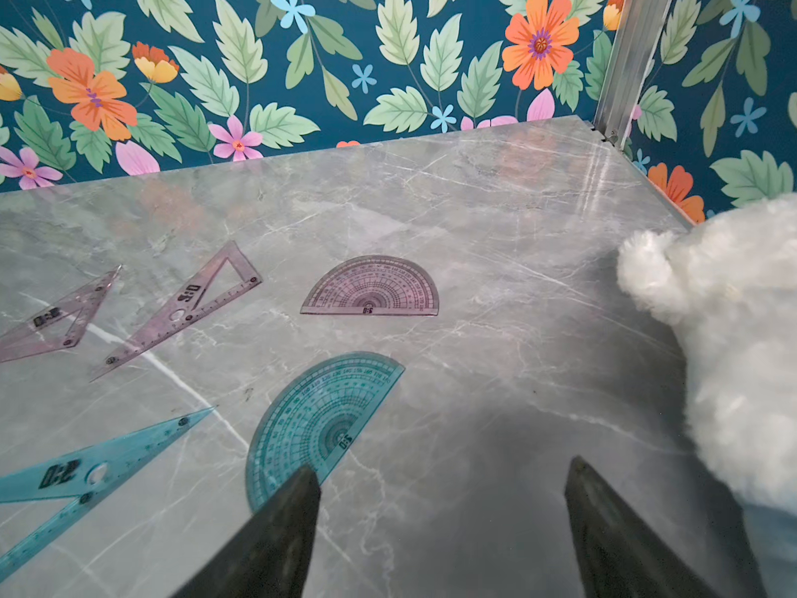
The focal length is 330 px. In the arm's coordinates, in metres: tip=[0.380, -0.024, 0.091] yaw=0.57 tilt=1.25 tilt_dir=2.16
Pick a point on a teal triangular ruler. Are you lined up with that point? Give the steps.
Teal triangular ruler: at (81, 476)
Where the gripper would land if lowered straight down: (447, 545)
Gap right in the picture ≈ -0.198 m
Gap up in the picture ≈ 0.030 m
Picture right, in the arm's axes = (cos(yaw), sin(yaw)) = (cos(0.57), sin(0.57)) = (0.842, 0.540)
Picture up, in the arm's axes = (-sin(yaw), cos(yaw)) = (-0.540, 0.842)
Move = gap right × picture right + gap up × picture up = -0.198 × (0.842, 0.540) + 0.030 × (-0.540, 0.842) = (-0.183, -0.082) m
Goal = tip + move = (0.380, -0.024) + (-0.183, -0.082) = (0.197, -0.106) m
Length of the move = √((-0.183)² + (-0.082)²) = 0.201 m
Lined up (within 0.02 m)? 0.201 ≥ 0.02, so no
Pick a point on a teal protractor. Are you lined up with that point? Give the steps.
Teal protractor: at (317, 416)
Where the gripper would land if lowered straight down: (447, 545)
Gap right in the picture ≈ -0.074 m
Gap up in the picture ≈ 0.058 m
Picture right, in the arm's axes = (cos(yaw), sin(yaw)) = (cos(0.57), sin(0.57)) = (0.842, 0.540)
Picture up, in the arm's axes = (-sin(yaw), cos(yaw)) = (-0.540, 0.842)
Move = gap right × picture right + gap up × picture up = -0.074 × (0.842, 0.540) + 0.058 × (-0.540, 0.842) = (-0.094, 0.009) m
Goal = tip + move = (0.380, -0.024) + (-0.094, 0.009) = (0.286, -0.015) m
Length of the move = √((-0.094)² + 0.009²) = 0.094 m
Lined up (within 0.02 m)? 0.094 ≥ 0.02, so no
